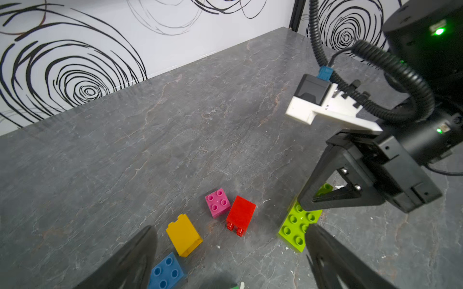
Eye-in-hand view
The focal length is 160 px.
**Question:** From the camera's perspective, if the gripper moves sideways to knock the yellow brick at (184,235) aside, is the gripper side closest to the yellow brick at (184,235) its left or right?
(A) right (B) left
**Answer:** B

**Question:** Suppose a hand passes sideways just in front of the lens, blocking the red brick at (241,215) earlier than the blue brick at (166,272). From which side, right or left, did it enter?
(A) right (B) left
**Answer:** A

